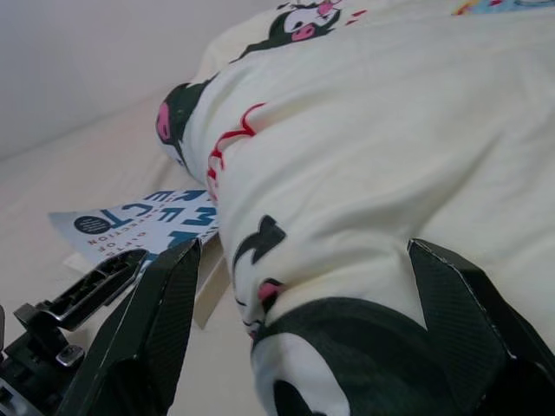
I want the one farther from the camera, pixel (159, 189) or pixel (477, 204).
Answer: pixel (159, 189)
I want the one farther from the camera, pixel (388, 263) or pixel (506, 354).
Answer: pixel (388, 263)
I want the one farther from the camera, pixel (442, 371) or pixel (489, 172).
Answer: pixel (489, 172)
